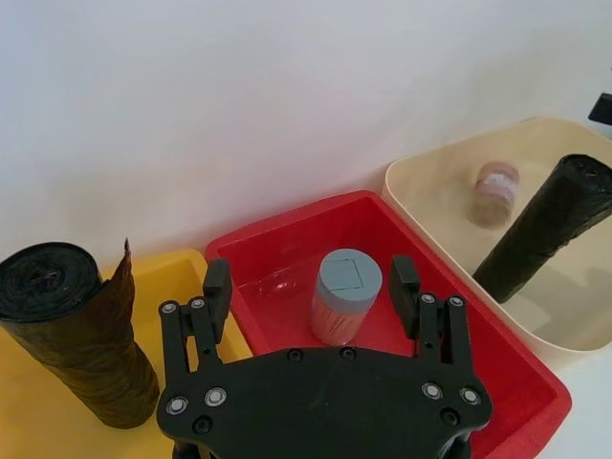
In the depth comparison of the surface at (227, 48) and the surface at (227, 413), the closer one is the surface at (227, 413).
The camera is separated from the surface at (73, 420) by 276 millimetres.
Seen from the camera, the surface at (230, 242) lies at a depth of 324 millimetres.
